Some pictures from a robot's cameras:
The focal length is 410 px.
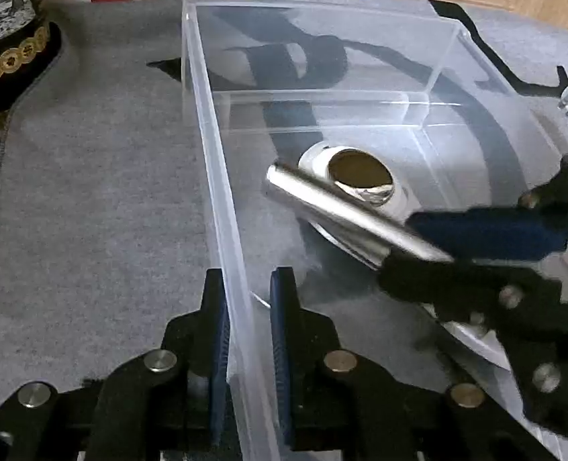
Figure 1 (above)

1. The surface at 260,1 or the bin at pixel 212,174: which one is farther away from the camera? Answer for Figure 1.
The surface at 260,1
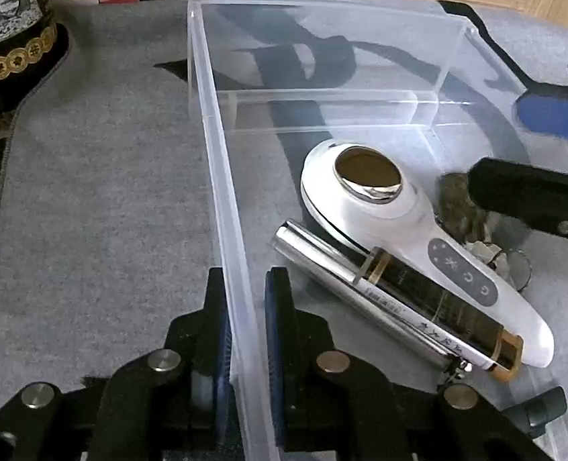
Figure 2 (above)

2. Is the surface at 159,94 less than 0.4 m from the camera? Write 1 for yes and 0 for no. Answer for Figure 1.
1
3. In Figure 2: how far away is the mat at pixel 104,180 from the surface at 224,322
Approx. 0.138 m
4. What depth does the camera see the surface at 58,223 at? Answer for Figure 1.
Approx. 0.179 m
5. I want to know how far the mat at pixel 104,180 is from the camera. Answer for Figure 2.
Approx. 0.196 m
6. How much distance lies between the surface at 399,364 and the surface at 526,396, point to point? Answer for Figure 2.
Approx. 0.072 m
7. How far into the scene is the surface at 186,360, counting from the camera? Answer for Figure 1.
Approx. 0.083 m
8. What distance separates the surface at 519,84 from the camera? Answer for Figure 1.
Approx. 0.331 m
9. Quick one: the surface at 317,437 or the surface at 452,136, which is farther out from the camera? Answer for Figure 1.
The surface at 452,136
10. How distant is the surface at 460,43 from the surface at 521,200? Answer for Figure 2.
Approx. 0.133 m
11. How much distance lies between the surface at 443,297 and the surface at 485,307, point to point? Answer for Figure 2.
Approx. 0.027 m
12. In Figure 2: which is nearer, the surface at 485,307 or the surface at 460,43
The surface at 485,307
